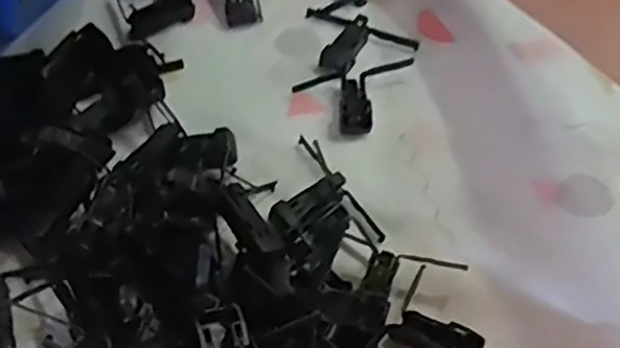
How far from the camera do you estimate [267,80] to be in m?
0.46

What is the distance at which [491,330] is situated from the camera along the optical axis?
1.160 feet

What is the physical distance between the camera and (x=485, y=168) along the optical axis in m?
0.42

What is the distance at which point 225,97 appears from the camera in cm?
44.3

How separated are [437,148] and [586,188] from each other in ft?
0.30

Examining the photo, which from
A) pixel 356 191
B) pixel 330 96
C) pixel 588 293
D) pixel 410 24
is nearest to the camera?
pixel 588 293

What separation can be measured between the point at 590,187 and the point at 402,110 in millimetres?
127

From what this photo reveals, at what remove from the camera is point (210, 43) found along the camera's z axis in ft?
1.56

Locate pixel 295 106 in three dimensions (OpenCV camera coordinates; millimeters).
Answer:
(-10, -44, 445)

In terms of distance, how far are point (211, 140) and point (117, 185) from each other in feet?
0.22

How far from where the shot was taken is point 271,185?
1.333ft

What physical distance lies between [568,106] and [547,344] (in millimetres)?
167

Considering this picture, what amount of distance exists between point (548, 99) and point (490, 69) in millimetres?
47

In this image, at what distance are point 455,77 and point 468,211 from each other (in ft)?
0.37

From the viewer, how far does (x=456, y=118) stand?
17.68 inches

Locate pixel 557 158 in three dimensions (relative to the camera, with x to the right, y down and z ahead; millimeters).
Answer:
(154, -10, 417)

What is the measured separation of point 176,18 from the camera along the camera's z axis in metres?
0.49

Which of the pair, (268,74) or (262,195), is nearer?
(262,195)

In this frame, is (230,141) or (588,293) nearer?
(588,293)

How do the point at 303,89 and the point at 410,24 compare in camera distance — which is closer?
the point at 303,89

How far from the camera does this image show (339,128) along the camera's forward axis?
434 millimetres

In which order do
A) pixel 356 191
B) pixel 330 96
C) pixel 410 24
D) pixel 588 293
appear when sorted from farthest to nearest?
pixel 410 24 → pixel 330 96 → pixel 356 191 → pixel 588 293

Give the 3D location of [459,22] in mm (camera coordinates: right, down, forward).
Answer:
(109, -110, 497)
